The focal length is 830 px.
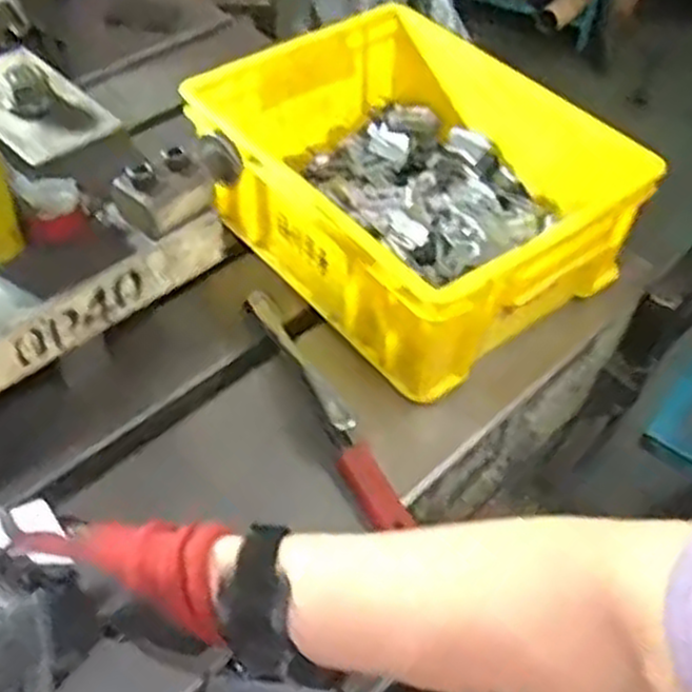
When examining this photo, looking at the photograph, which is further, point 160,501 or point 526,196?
point 526,196

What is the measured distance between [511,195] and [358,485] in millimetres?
333

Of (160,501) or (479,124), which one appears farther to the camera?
(479,124)

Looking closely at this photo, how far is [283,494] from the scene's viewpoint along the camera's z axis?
2.034 ft

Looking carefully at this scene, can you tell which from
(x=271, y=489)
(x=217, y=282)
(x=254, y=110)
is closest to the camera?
(x=271, y=489)

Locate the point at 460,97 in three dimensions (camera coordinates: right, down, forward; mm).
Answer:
(112, -243, 810)

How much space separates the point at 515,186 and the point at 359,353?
236mm

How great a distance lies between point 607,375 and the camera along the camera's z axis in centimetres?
81.9

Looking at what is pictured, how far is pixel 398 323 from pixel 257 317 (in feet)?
0.42

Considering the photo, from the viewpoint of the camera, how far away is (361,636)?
386 mm

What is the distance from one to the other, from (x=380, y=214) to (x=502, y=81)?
0.16 meters

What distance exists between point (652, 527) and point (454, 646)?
0.10 m

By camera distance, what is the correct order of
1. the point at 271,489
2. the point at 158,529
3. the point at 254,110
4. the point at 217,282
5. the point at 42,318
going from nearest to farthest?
the point at 158,529 < the point at 42,318 < the point at 271,489 < the point at 217,282 < the point at 254,110

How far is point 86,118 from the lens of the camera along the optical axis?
63.6 cm

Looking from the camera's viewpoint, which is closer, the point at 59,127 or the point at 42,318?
the point at 42,318

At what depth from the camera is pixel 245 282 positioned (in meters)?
0.73

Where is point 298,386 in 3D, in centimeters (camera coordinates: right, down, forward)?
(-3.8, 3.2, 67.0)

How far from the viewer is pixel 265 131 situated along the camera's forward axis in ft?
2.62

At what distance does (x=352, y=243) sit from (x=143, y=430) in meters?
0.23

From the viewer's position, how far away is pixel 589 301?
76.9cm

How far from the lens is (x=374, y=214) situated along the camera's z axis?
0.76 m

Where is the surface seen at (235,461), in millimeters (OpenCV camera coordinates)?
(-86, 90, 650)

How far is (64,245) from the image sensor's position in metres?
0.59
